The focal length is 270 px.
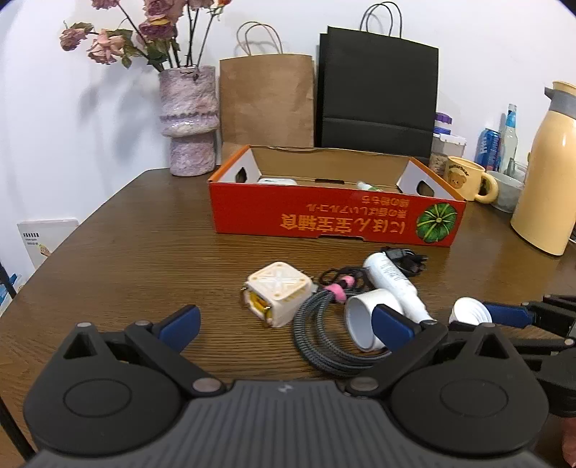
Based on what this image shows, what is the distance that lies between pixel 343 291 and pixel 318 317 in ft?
0.138

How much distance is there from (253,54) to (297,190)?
0.443 m

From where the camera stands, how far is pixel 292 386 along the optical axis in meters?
0.060

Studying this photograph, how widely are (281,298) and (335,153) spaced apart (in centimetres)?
37.7

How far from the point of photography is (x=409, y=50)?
0.414 meters

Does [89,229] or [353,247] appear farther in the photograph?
[89,229]

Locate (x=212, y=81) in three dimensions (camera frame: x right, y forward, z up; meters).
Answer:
(-0.156, 0.476, 0.333)

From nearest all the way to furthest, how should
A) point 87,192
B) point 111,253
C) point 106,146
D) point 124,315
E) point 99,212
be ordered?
point 124,315, point 111,253, point 99,212, point 106,146, point 87,192

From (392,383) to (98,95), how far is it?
842mm

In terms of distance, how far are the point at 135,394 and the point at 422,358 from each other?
0.082 meters

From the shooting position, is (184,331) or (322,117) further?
(322,117)

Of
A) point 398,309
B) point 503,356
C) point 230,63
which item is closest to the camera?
point 503,356

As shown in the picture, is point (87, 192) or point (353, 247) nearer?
point (353, 247)

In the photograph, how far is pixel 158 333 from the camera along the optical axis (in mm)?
95

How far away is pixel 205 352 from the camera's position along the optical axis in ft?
0.626

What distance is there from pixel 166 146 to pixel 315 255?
53.6cm

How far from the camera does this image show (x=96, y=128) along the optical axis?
22.59 inches

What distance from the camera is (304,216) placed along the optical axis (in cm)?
32.0

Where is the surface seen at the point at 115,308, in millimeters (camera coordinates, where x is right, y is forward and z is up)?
(-169, 220, -67)

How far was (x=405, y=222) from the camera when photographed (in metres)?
0.313

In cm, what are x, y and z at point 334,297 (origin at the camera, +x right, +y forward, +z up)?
(4.2, 22.8, -5.0)

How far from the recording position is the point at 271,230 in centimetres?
33.5

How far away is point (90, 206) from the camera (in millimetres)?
698
